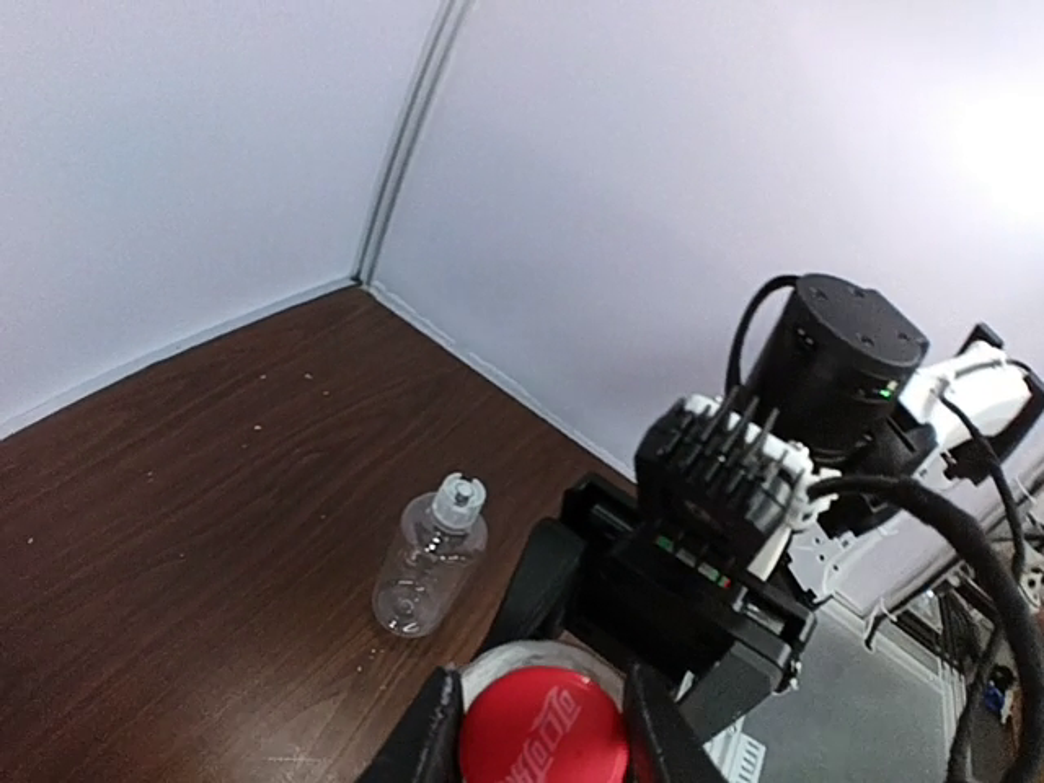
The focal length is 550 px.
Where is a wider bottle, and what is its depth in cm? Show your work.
Position in the image: (436, 550)
Endpoints: (396, 540), (470, 570)
Size in the image = sqrt((470 - 396)^2 + (570 - 540)^2) = 80 px
True size ≈ 6.0 cm
Depth = focal length * true size / size in the image = 550 * 6.0 / 80 = 41.2 cm
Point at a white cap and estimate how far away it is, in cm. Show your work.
Position in the image: (459, 501)
Endpoints: (447, 529), (467, 480)
Size in the image = sqrt((467 - 447)^2 + (529 - 480)^2) = 53 px
True size ≈ 3.8 cm
Depth = focal length * true size / size in the image = 550 * 3.8 / 53 = 39.4 cm
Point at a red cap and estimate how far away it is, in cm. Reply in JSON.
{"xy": [542, 725], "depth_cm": 8.1}
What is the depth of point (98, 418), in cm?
46.4
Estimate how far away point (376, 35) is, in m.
0.58
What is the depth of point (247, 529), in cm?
46.7
